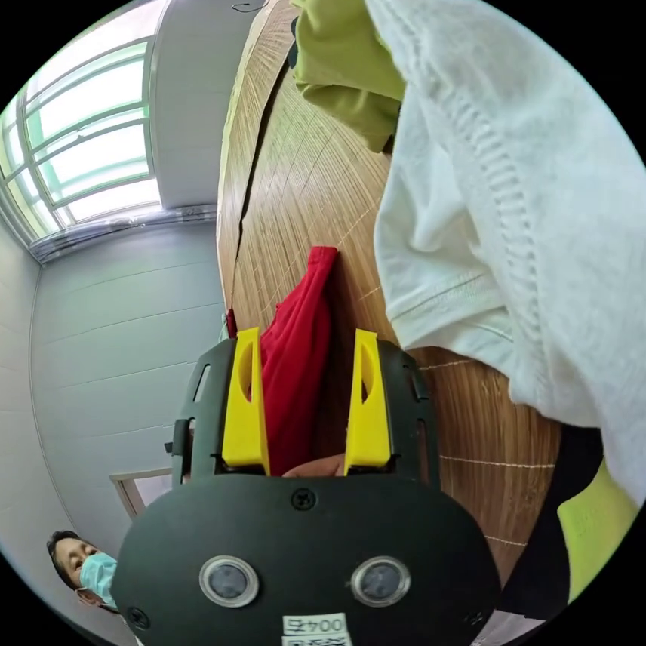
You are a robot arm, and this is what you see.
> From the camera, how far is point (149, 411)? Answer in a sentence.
Seen from the camera, point (149, 411) lies at a depth of 1645 mm.
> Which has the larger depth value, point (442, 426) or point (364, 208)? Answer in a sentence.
Comparing how far point (442, 426) and point (364, 208) are from the camera, the farther is point (364, 208).
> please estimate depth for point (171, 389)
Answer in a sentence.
The range from the camera to point (171, 389) is 1830 mm.
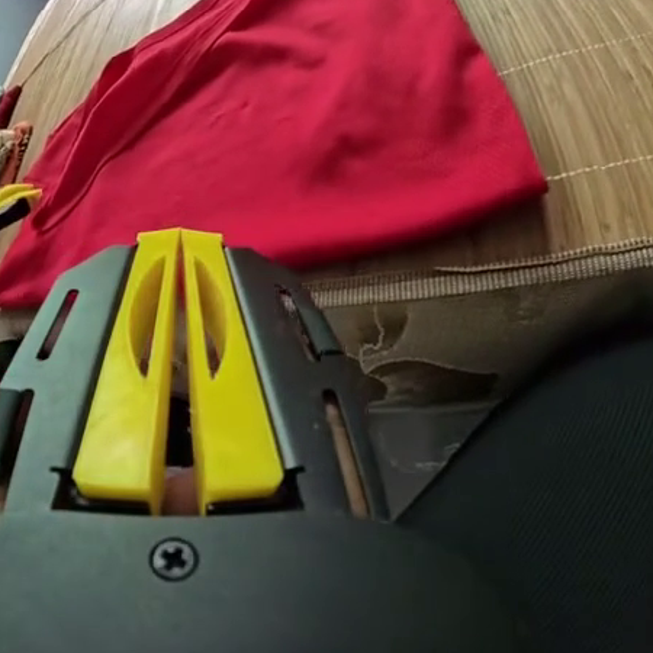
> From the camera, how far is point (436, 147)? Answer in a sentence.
Seen from the camera, point (436, 147) lies at a depth of 207 mm.
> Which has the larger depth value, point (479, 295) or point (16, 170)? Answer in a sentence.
Comparing how far point (479, 295) and point (16, 170) are from the camera, the farther is point (16, 170).
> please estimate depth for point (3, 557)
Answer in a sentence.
The range from the camera to point (3, 557) is 39 mm.
